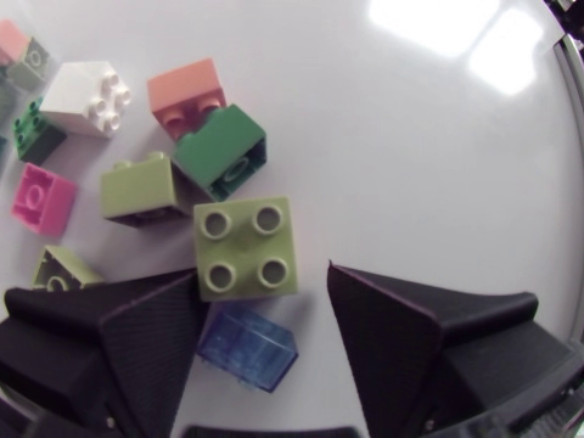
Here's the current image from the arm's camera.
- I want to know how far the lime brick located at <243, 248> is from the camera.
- Maybe 0.080 metres.
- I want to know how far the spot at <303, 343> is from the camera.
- Maybe 0.117 metres.
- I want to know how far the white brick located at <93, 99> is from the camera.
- Maybe 0.097 metres.
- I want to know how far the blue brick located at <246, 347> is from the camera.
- Maybe 0.087 metres.
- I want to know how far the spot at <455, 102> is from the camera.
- Maybe 0.143 metres.
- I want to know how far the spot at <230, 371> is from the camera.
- Maybe 0.085 metres.
